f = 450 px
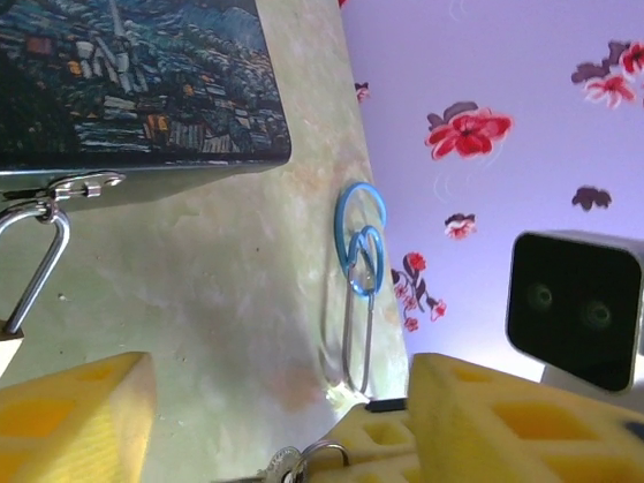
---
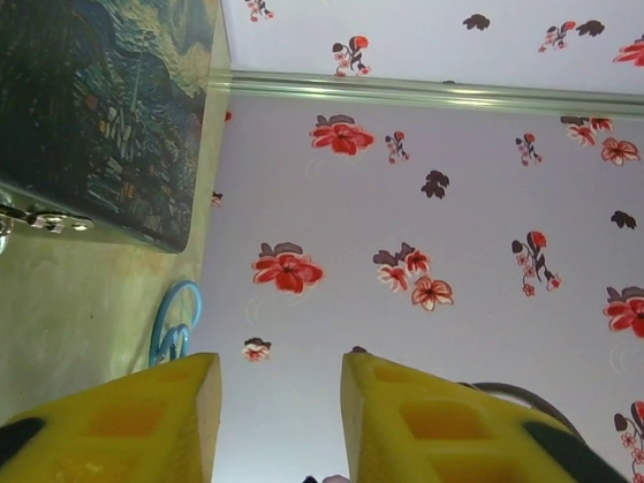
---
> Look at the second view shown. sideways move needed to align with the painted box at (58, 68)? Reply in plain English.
Roughly 5.5 centimeters left.
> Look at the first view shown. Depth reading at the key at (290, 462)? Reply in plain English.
I'd say 10.9 centimeters.
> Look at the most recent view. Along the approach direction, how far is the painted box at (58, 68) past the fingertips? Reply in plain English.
Approx. 4.3 centimeters.
